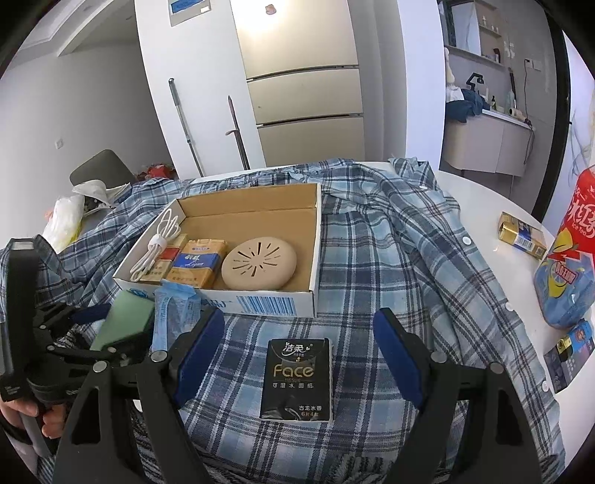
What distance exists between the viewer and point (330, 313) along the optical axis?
0.201 meters

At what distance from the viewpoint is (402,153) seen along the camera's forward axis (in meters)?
1.148

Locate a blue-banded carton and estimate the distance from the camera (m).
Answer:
(199, 263), 0.245 m

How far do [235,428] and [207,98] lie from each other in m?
1.786

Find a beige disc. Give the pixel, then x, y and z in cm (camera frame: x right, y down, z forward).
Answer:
[259,263], at (-3.9, 1.6, 23.8)

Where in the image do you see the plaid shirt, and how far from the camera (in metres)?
[391, 261], 0.237 metres

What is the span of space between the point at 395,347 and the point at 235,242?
249 mm

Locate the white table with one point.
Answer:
(495,209)

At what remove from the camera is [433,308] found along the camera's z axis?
16.3 cm

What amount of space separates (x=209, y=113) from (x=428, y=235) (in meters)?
1.707

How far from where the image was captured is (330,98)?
2.903 feet

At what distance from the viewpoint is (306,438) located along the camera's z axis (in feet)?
0.396

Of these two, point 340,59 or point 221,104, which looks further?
point 221,104

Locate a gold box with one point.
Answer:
(521, 235)

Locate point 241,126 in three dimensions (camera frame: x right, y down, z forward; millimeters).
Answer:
(-342, -762, 1259)

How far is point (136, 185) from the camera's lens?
1.550 feet

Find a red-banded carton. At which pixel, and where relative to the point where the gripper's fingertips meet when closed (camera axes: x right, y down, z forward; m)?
(164, 261), offset (-0.164, -0.021, 0.119)

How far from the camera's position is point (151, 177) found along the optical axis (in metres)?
2.398

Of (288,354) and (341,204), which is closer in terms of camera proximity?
(288,354)

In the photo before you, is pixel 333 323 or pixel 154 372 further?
pixel 333 323

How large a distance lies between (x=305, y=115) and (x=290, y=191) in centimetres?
84.5

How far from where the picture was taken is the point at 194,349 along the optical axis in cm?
7.6

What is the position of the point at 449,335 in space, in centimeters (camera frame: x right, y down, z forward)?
(11.9, 6.8, 14.0)
